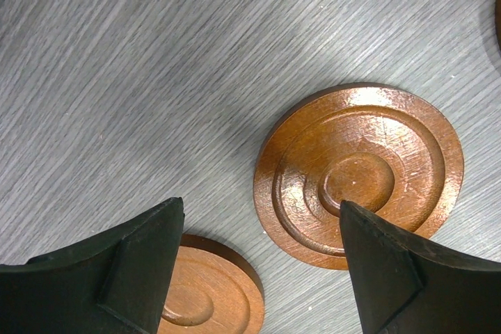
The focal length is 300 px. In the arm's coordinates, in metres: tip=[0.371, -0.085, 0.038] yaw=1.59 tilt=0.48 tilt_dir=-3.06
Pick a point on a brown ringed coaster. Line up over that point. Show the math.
Brown ringed coaster: pixel (360, 146)
Going straight down, the gripper lands at: (261, 193)
Gap right in the picture ≈ 0.050 m
Gap up in the picture ≈ 0.026 m
Picture right, in the arm's axes = (cos(yaw), sin(yaw)) = (cos(1.59), sin(1.59)) = (-0.019, 1.000)
Picture up, in the arm's axes = (-sin(yaw), cos(yaw)) = (-1.000, -0.019)
Move = gap right * picture right + gap up * picture up = 0.050 * (-0.019, 1.000) + 0.026 * (-1.000, -0.019) = (-0.027, 0.050) m
New position = tip + move = (0.371, -0.085) + (-0.027, 0.050) = (0.344, -0.035) m
Length of the move = sqrt((-0.027)^2 + 0.050^2) = 0.057 m
Lined up to begin with (within 0.02 m)? 0.057 >= 0.02, so no
